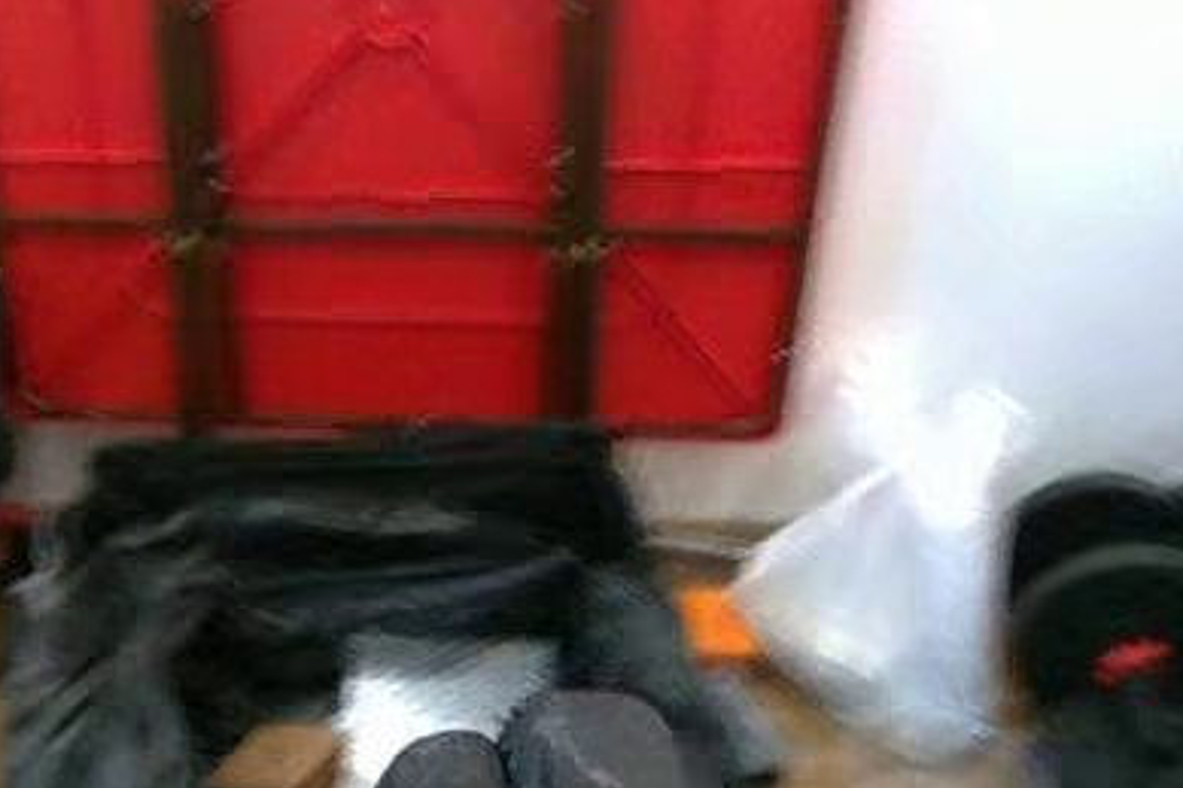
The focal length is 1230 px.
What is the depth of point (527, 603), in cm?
97.5
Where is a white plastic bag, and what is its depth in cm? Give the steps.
Pixel: (871, 597)
Endpoints: (859, 730), (887, 384)
Span in pixels = sqrt((887 - 859)^2 + (730 - 384)^2) = 347 px
Actual span: about 35.3 cm
Depth = focal length * actual span / span in pixels = 1230 * 35.3 / 347 = 125.1 cm
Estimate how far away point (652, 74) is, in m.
1.162
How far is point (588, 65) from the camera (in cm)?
111.9
